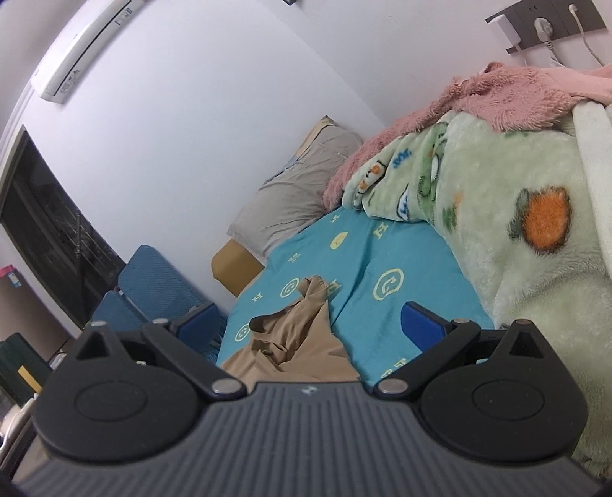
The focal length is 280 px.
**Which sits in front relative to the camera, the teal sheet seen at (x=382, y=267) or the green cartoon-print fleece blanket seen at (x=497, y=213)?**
The green cartoon-print fleece blanket.

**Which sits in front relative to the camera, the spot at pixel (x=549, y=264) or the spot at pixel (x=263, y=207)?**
The spot at pixel (x=549, y=264).

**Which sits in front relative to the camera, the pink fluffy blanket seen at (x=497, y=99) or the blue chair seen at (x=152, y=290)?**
The pink fluffy blanket.

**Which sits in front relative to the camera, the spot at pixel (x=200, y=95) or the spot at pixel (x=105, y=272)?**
The spot at pixel (x=200, y=95).

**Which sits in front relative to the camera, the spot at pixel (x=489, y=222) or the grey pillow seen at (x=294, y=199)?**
The spot at pixel (x=489, y=222).

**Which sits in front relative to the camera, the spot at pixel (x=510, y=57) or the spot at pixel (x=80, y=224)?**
The spot at pixel (x=510, y=57).

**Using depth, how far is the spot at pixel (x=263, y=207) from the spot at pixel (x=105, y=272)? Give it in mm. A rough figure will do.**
1169 mm.

